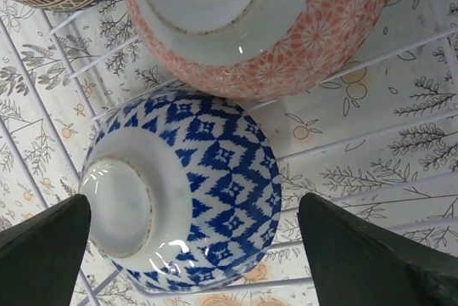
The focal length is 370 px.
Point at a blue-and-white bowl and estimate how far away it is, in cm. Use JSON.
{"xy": [181, 180], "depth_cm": 15.8}
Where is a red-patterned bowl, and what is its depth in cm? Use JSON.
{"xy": [254, 16], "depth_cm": 12.3}
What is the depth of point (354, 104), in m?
0.193
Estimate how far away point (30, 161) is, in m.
0.314
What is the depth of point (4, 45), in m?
0.281
